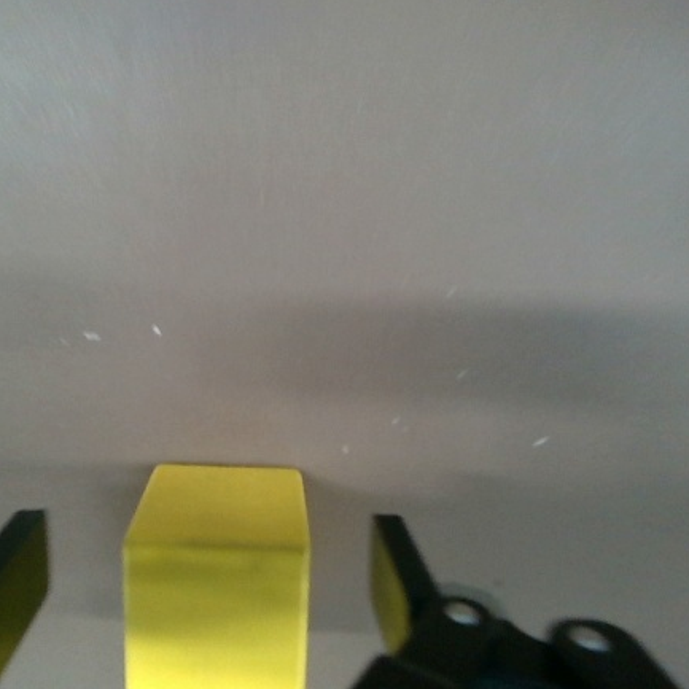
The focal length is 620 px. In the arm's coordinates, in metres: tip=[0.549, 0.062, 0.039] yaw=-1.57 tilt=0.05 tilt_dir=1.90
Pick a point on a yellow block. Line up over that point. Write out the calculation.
Yellow block: at (217, 570)
Spot straight below the gripper: (214, 535)
Gap right in the picture ≈ 0.001 m
Gap up in the picture ≈ -0.005 m
Picture right, in the arm's axes = (cos(yaw), sin(yaw)) = (cos(-1.57), sin(-1.57)) = (0.001, -1.000)
Picture up, in the arm's axes = (-sin(yaw), cos(yaw)) = (1.000, 0.001)
Move = gap right * picture right + gap up * picture up = 0.001 * (0.001, -1.000) + (-0.005) * (1.000, 0.001) = (-0.005, -0.001) m
Target = tip + move = (0.549, 0.062) + (-0.005, -0.001) = (0.544, 0.061) m
Length of the move = sqrt((-0.005)^2 + (-0.001)^2) = 0.005 m
Lined up already (within 0.02 m)? 0.005 < 0.02, so yes
